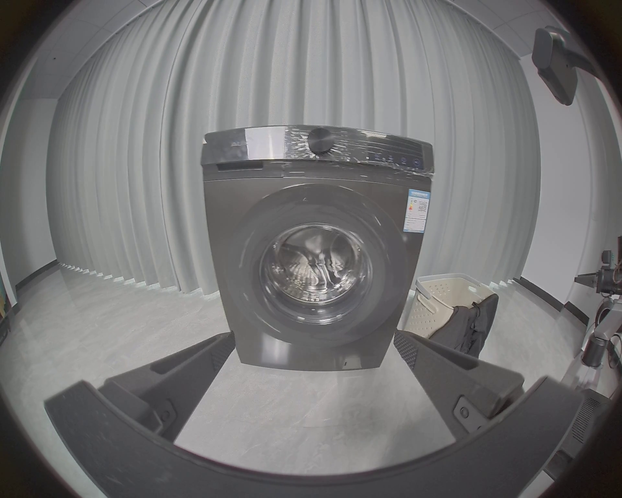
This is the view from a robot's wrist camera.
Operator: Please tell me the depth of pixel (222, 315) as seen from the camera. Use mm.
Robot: about 895 millimetres
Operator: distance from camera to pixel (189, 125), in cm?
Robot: about 70.4 centimetres
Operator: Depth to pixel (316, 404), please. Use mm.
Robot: about 475 millimetres
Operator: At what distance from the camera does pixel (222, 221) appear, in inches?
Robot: about 15.8 inches
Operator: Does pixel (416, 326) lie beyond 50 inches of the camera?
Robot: no
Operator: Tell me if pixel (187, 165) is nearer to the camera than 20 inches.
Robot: no
